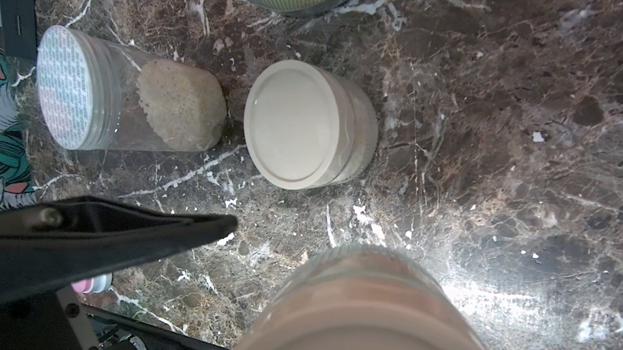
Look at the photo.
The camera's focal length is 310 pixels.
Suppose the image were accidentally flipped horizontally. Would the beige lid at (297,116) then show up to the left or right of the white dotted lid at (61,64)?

left

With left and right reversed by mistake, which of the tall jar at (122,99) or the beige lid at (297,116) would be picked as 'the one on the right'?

the tall jar

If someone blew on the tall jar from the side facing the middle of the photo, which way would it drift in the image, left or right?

left

